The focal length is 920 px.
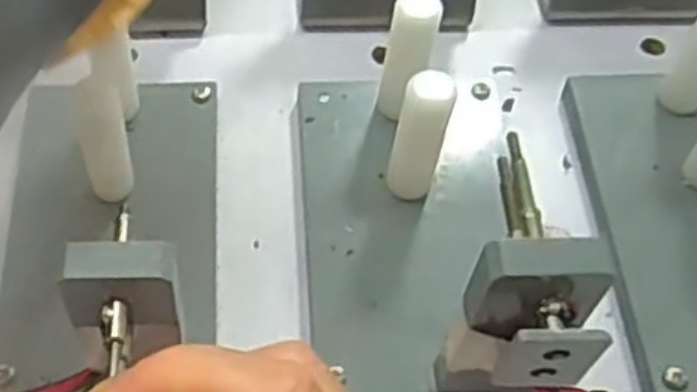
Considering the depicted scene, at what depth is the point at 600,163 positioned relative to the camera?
1.072ft

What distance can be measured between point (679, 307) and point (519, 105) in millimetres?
91

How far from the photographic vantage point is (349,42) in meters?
0.355

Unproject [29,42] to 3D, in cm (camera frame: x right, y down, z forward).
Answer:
(-7.0, -3.4, 19.2)

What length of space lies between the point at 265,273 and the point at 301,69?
3.35 inches

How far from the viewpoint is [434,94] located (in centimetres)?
27.6

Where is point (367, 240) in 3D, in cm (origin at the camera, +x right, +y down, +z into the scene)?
(0.5, 1.4, 30.4)

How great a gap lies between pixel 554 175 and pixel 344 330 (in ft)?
0.327

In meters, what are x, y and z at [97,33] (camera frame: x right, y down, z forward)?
(-0.069, -0.045, 0.246)

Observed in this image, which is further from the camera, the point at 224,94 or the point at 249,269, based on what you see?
the point at 224,94

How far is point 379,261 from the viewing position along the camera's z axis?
0.300 meters

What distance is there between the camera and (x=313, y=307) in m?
0.288

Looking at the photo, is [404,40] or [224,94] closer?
[404,40]

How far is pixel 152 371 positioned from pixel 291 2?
0.703 feet

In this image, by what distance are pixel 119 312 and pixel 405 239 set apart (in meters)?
0.120

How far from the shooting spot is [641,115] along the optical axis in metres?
0.339

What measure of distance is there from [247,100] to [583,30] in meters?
0.132

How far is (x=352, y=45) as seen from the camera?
354 mm

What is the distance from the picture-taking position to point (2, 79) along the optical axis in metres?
0.191

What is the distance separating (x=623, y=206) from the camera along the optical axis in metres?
0.318
